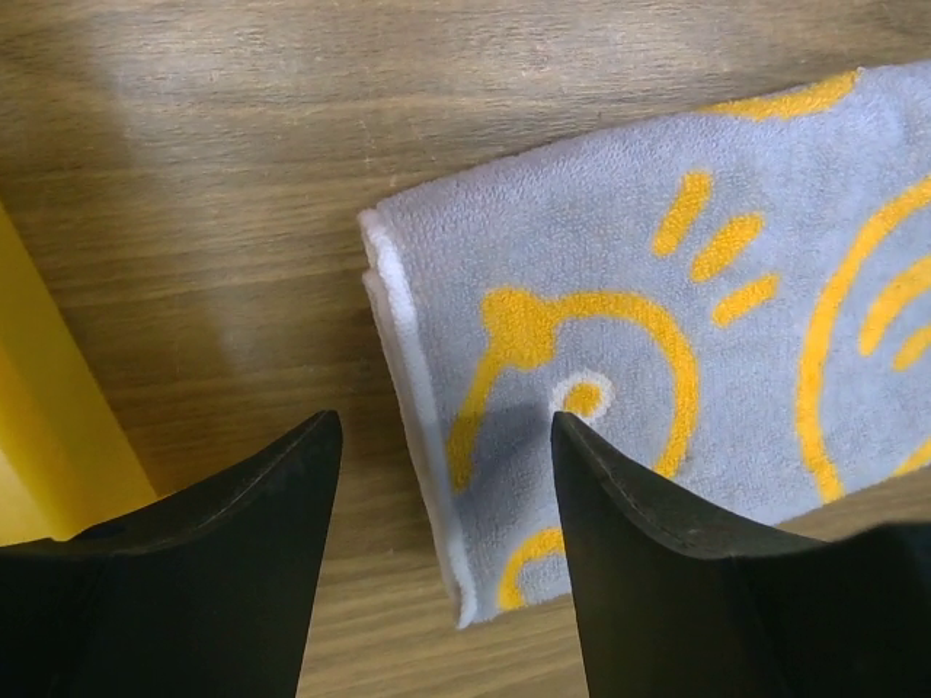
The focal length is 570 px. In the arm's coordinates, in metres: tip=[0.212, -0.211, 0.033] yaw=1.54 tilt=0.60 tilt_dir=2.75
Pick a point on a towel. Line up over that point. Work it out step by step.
Towel: at (703, 282)
Where the gripper would land: (444, 427)
Error right in the picture ≈ 0.072 m
Error up in the picture ≈ 0.034 m
Picture right, in the arm's axes = (cos(yaw), sin(yaw)) = (cos(1.54), sin(1.54)) = (0.031, 1.000)
Picture up, in the arm's axes = (-sin(yaw), cos(yaw)) = (-1.000, 0.031)
Move = error right × picture right + error up × picture up = 0.072 × (0.031, 1.000) + 0.034 × (-1.000, 0.031) = (-0.032, 0.073) m
Target = tip + move = (0.212, -0.211) + (-0.032, 0.073) = (0.180, -0.138) m
Length of the move = √((-0.032)² + 0.073²) = 0.080 m
Lined up before moving (within 0.02 m)? 0.080 ≥ 0.02, so no
